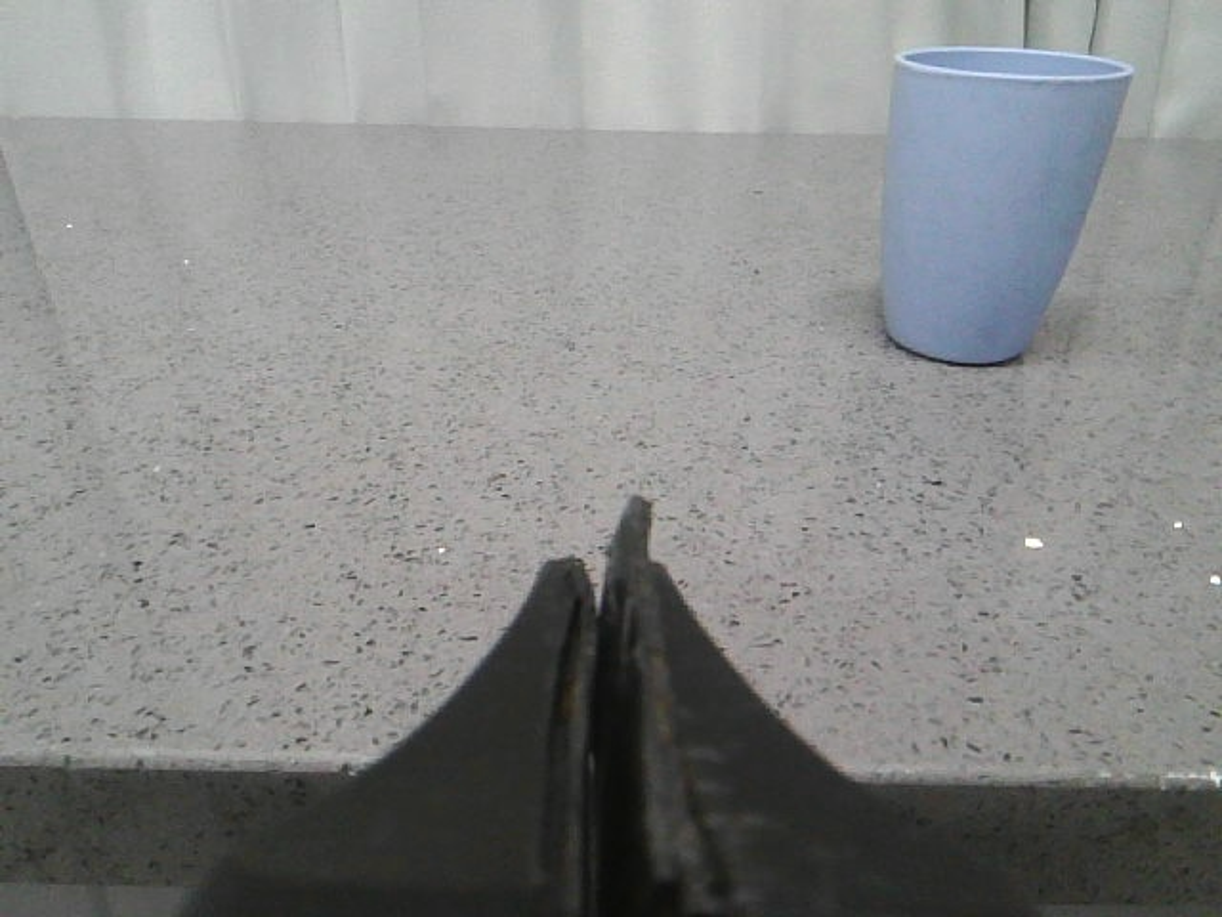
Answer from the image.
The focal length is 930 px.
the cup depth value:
31.0 centimetres
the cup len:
12.1 centimetres
